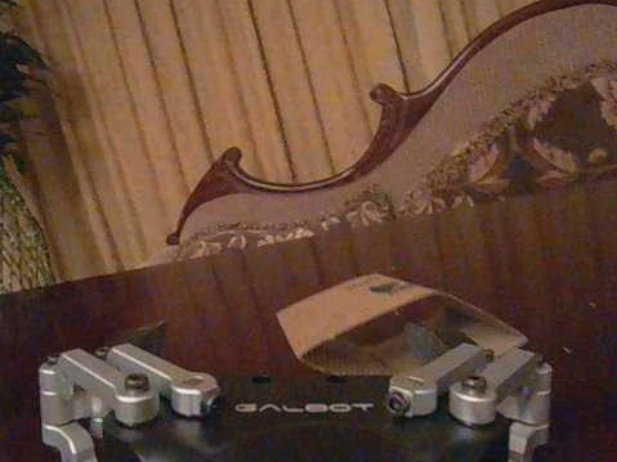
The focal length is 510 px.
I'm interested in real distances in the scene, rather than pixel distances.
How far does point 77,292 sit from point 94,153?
6.901ft

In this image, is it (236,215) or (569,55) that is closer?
(569,55)

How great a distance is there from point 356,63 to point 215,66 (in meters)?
0.627

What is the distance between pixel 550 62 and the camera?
1463mm

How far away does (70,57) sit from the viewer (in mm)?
2346

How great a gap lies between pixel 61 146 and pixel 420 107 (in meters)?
1.833

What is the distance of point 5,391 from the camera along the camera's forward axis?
1.110ft

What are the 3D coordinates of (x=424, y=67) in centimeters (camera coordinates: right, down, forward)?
(46.5, -66.3, 206.1)

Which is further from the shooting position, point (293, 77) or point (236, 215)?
point (293, 77)

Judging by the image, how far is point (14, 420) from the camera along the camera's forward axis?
0.294 m

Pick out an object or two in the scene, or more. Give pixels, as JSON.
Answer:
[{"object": "scrap", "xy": [371, 315]}]

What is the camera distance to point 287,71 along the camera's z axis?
217.6cm

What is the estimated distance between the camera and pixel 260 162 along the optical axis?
2.314 m

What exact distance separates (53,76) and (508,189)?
85.50 inches

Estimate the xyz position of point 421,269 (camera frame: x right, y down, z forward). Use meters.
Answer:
(0.085, 0.029, 0.393)

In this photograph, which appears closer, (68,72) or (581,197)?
(581,197)

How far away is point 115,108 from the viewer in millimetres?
2371

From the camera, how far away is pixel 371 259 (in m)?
0.438
